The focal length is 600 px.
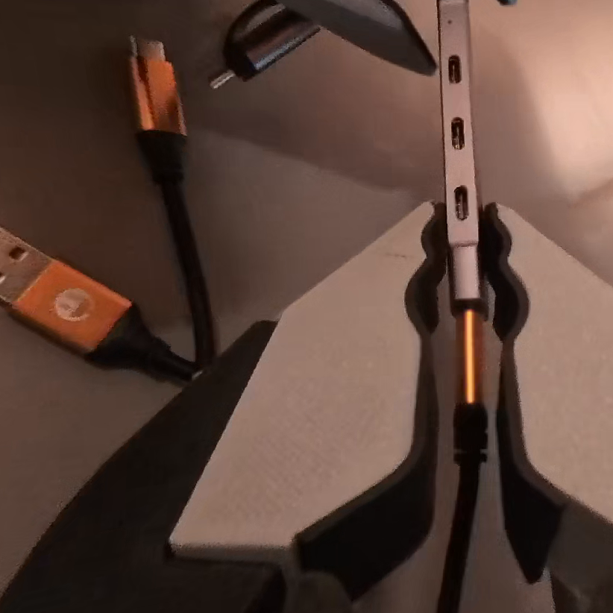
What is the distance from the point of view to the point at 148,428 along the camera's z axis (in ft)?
0.282

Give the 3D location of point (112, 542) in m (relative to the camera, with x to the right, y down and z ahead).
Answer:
(-0.019, 0.025, 0.073)

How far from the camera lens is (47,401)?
0.147 metres

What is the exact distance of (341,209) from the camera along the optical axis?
0.193 m

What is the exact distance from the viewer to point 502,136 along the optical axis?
0.791ft

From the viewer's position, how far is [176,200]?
162 millimetres

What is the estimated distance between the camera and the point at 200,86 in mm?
178

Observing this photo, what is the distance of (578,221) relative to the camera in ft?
0.845

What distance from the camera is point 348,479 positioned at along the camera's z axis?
2.89 inches

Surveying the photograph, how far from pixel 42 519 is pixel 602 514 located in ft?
0.381

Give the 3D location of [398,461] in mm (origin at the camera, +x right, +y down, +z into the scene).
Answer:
(12, 19, 73)

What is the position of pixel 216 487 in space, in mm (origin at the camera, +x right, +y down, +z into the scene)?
(-9, 21, 76)

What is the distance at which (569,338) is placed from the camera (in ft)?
0.281
